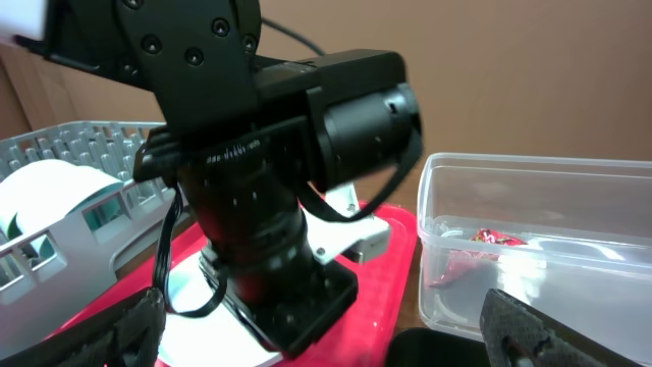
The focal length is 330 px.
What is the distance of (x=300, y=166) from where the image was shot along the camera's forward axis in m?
0.172

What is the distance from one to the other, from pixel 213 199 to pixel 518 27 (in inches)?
20.24

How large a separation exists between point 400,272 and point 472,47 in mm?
365

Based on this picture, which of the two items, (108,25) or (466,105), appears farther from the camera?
(466,105)

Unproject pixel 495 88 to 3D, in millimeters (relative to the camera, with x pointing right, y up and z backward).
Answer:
(270, 148, -514)

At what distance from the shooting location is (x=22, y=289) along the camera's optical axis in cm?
31.0

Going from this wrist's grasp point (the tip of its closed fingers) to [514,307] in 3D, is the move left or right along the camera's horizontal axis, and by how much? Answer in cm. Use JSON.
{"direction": "right", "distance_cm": 4.7}

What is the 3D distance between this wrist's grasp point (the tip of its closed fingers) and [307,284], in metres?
0.113

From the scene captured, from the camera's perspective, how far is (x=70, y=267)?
34.8 cm

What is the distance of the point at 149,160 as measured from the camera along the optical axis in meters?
0.144

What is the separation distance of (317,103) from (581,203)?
1.180 feet

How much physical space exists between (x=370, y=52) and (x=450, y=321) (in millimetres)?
240

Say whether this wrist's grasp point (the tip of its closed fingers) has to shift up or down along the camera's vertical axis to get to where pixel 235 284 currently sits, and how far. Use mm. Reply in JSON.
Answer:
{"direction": "down", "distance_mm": 26}

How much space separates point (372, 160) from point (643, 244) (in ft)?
1.261

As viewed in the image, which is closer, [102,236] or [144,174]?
[144,174]

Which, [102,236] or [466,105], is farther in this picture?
[466,105]

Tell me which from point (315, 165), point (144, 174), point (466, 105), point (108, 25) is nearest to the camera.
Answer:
point (108, 25)

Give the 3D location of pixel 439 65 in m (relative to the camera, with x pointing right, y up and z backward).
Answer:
(0.187, 0.187, -0.529)

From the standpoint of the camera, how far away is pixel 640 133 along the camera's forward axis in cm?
47.1

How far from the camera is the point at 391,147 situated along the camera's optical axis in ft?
0.569

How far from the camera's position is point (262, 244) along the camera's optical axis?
0.172 meters

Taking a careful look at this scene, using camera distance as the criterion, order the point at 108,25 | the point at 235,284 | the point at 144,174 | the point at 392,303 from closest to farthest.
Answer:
1. the point at 108,25
2. the point at 144,174
3. the point at 235,284
4. the point at 392,303

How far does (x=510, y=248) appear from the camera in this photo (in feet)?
0.759

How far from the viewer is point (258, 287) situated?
0.189m

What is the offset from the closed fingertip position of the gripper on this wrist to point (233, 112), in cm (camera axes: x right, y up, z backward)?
(-3.5, 6.2, -3.6)

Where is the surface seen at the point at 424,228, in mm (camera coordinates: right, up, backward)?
(81, -37, -265)
